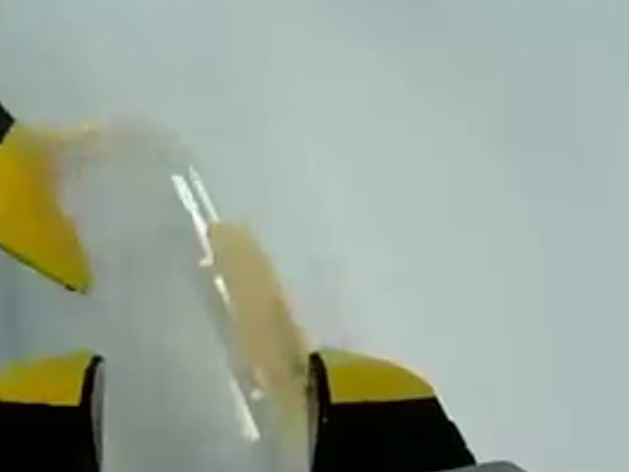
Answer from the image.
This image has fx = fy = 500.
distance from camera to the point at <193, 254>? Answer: I'd say 0.222 meters.
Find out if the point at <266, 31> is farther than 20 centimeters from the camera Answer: yes
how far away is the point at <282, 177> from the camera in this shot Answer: Estimated at 0.239 meters.
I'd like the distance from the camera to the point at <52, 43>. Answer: The point at <52, 43> sits about 0.274 meters away.
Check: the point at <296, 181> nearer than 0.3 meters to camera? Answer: yes
